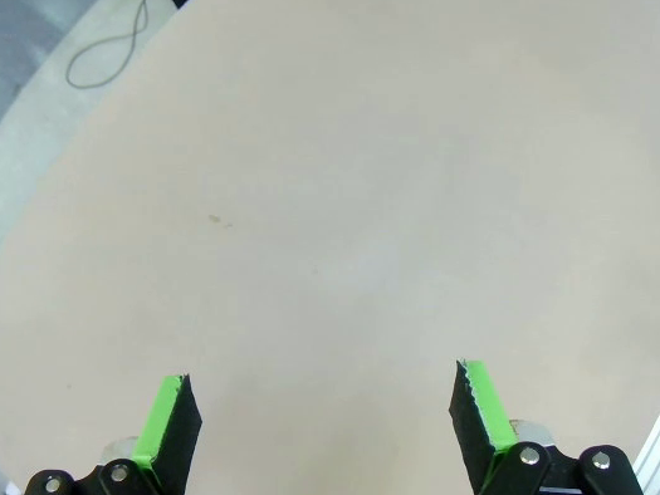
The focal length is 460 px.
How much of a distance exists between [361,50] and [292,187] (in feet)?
0.486

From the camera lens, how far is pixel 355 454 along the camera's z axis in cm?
32.8

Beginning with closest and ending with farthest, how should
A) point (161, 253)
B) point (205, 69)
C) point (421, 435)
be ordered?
1. point (421, 435)
2. point (161, 253)
3. point (205, 69)

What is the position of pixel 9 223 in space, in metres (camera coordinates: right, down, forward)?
(-1.138, -0.096, 1.342)

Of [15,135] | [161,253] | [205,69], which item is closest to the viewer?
[161,253]

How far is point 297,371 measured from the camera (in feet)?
1.120

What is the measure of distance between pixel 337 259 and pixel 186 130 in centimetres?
17.7

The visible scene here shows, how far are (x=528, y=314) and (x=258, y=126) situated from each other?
0.908 feet

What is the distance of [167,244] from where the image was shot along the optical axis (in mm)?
363

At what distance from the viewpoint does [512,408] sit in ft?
1.086

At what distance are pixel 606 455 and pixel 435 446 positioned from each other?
0.872 ft

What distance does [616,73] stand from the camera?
0.390 metres

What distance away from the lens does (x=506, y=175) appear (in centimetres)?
36.9

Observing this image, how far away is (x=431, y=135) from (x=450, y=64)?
0.258 feet

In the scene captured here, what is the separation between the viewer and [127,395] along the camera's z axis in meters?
0.339

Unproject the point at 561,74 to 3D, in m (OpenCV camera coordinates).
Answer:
(0.229, -0.172, 0.389)

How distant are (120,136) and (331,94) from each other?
19.7 cm

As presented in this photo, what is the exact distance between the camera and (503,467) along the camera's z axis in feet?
0.280

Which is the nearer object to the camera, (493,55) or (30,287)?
(30,287)

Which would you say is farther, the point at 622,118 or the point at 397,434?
the point at 622,118

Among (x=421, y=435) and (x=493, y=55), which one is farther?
(x=493, y=55)

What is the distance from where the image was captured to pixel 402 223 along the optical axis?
362mm

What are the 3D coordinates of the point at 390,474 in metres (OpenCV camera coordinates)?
(0.048, 0.177, 0.324)
